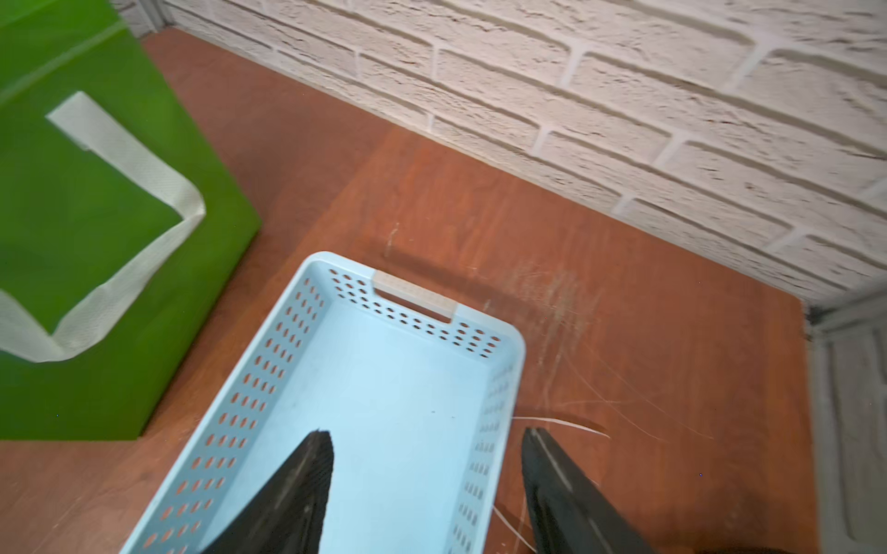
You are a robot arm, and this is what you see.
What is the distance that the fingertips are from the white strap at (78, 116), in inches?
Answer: 10.8 in
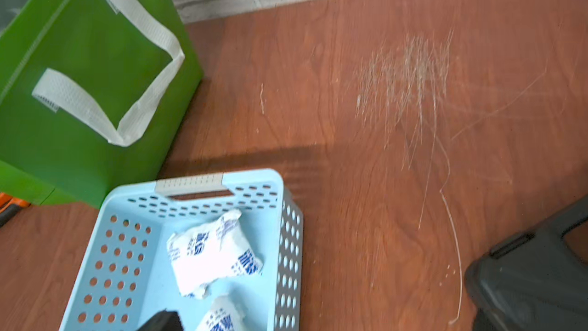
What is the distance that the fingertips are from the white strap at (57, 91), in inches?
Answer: 12.4 in
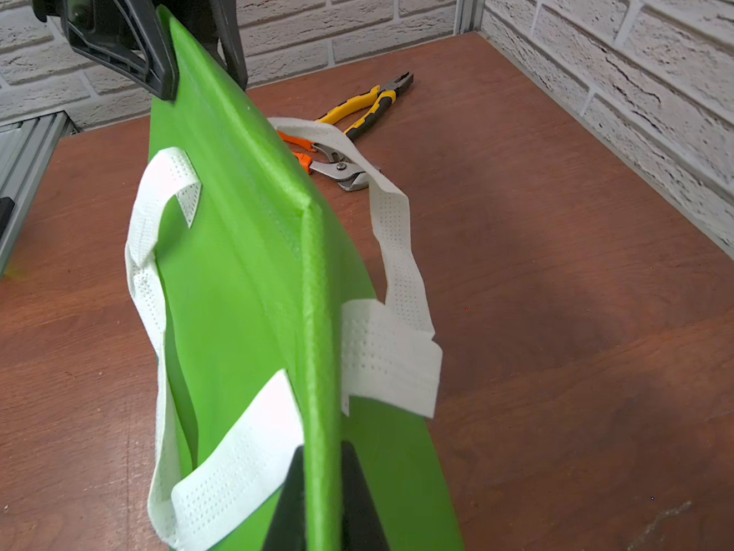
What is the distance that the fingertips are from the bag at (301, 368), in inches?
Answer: 1.2 in
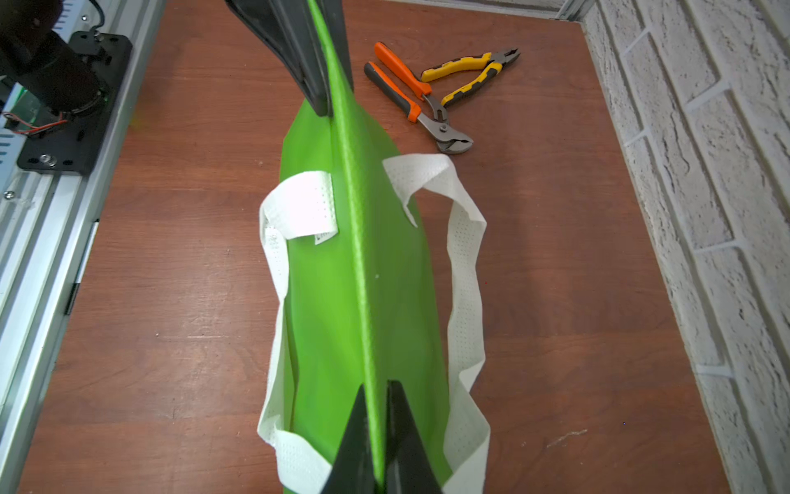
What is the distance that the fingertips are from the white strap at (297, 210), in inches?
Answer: 3.0 in
